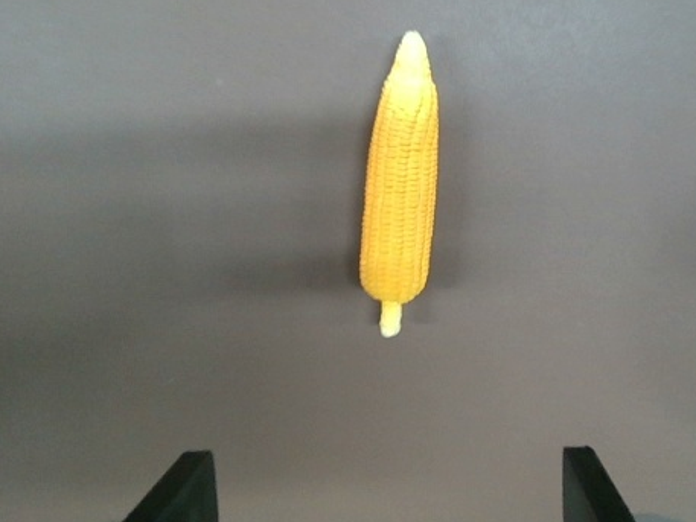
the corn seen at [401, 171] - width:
4.6 cm
